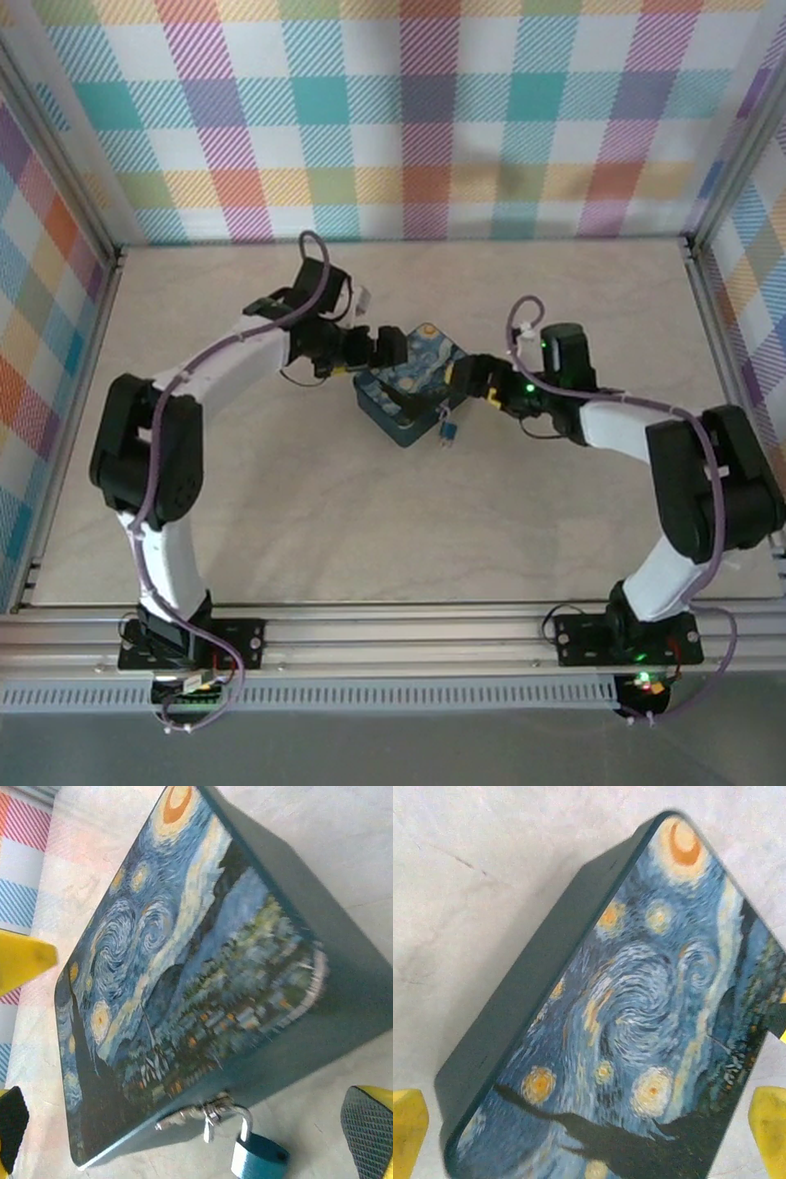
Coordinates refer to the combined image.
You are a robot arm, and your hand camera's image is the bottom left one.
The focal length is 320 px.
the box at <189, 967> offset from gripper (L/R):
0.3 centimeters to the right
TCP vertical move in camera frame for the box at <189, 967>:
up
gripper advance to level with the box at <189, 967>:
4.2 centimeters
